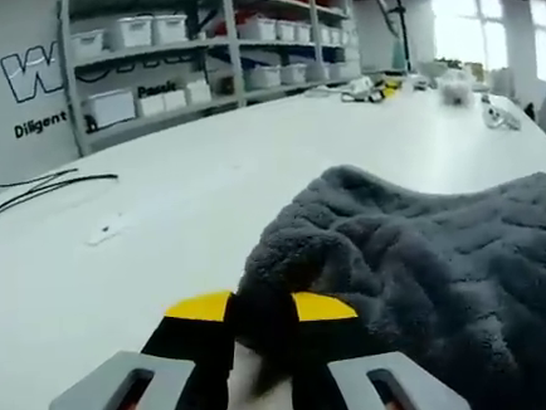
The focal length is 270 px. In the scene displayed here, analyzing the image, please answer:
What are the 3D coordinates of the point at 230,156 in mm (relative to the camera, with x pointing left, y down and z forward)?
(80, -92, 499)

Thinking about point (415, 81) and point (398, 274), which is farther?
point (415, 81)

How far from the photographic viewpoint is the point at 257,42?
95.78 inches

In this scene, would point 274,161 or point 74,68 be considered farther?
point 74,68

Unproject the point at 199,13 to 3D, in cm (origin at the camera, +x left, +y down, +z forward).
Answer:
(78.9, -206.8, 226.7)

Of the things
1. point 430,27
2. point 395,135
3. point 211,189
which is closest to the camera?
point 211,189

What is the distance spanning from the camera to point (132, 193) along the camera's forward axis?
387 mm

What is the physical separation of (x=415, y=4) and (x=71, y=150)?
20.993ft

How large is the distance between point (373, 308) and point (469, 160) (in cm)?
40.3

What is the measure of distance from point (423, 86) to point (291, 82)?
219.7 centimetres

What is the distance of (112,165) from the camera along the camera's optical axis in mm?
551

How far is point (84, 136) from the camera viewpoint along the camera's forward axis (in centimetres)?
152.0

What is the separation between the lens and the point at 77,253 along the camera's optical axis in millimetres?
245

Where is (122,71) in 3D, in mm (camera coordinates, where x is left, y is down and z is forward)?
(1402, -1217, 1962)

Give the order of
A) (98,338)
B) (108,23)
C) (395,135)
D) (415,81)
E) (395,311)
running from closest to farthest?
(395,311)
(98,338)
(395,135)
(415,81)
(108,23)

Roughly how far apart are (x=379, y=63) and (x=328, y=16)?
1.739 metres

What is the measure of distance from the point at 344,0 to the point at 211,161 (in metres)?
5.218

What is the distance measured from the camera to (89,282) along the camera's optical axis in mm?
204

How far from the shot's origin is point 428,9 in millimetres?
3676

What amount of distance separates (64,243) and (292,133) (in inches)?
20.11

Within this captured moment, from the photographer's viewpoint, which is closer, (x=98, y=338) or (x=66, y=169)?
(x=98, y=338)

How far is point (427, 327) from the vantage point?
95 millimetres

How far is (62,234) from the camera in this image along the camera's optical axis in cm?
28.1
